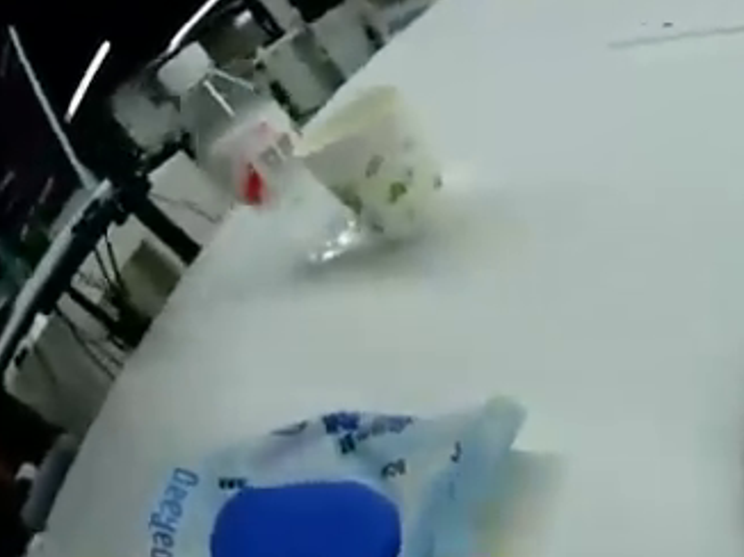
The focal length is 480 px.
breadth of the paper cup (centimetres) = 5.9
